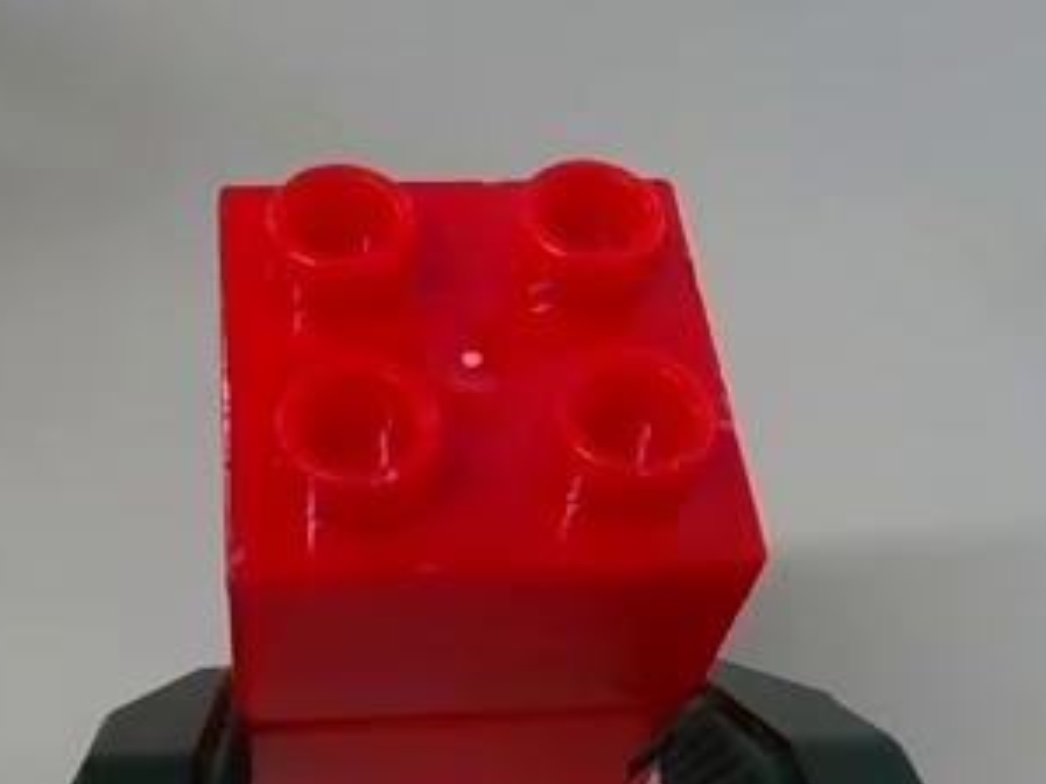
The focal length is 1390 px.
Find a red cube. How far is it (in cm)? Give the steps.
Position in the image: (488, 474)
Edges: (229, 499), (747, 482)
Span in the image = sqrt((747 - 229)^2 + (499 - 482)^2) = 518 px
Real span ≈ 3.0 cm
Distance = focal length * real span / span in the image = 1390 * 3.0 / 518 = 8.1 cm
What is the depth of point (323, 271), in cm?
8.4
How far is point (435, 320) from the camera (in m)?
0.09
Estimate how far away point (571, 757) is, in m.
0.10
